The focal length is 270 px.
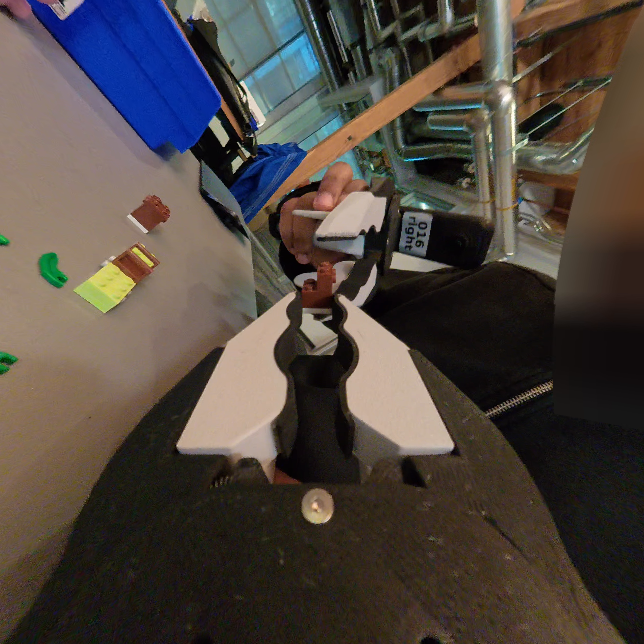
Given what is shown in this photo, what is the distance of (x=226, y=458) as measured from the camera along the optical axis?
62 mm

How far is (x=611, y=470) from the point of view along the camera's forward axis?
0.177 m

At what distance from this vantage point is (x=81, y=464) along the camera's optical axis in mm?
95

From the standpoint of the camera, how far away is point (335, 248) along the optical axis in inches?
8.93

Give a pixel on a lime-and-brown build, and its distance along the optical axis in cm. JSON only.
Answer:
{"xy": [115, 275], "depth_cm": 14.6}

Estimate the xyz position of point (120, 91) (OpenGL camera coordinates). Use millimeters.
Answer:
(-215, 246, -288)

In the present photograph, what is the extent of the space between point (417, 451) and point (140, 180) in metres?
0.321

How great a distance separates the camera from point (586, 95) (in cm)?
229.9

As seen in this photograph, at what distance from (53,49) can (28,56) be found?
0.224 feet

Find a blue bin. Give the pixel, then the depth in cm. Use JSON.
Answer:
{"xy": [139, 69], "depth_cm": 28.0}

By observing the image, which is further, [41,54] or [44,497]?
[41,54]

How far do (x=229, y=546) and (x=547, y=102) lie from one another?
3993 millimetres

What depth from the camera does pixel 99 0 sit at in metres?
0.246

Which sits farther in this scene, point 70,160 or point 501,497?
point 70,160

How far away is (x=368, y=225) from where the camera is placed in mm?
175

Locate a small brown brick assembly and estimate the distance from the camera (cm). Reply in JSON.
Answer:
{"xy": [318, 283], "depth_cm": 14.1}

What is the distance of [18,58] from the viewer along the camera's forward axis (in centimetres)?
19.0

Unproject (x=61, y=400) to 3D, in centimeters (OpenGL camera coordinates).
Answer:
(-9.6, -2.9, -10.0)

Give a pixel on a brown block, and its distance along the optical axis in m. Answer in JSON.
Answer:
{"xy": [150, 213], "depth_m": 0.206}

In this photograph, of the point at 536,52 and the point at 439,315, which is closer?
the point at 439,315

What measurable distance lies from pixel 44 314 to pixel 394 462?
0.474 feet
